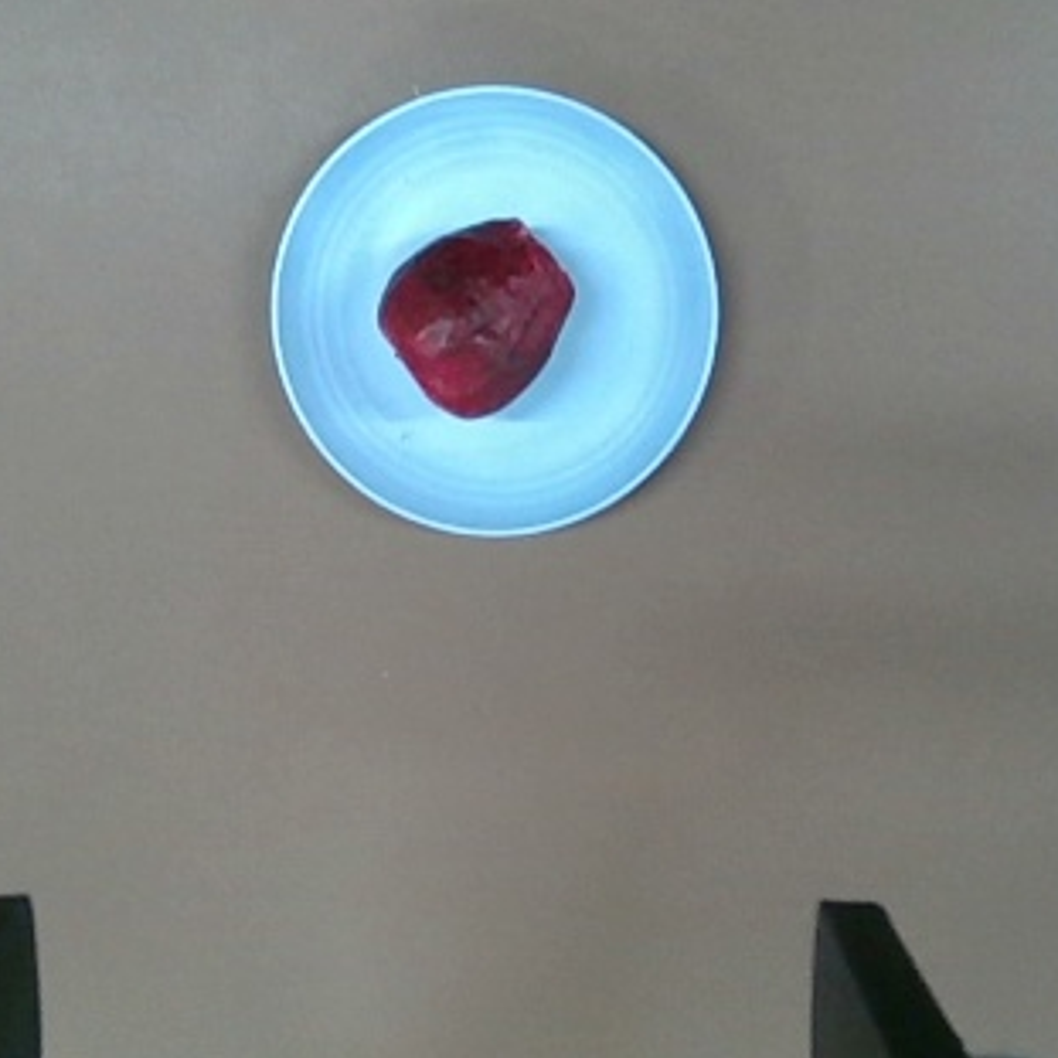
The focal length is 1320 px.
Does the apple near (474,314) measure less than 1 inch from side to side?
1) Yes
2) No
2
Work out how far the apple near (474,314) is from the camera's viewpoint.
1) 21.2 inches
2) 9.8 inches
1
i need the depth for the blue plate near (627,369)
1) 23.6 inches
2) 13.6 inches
1
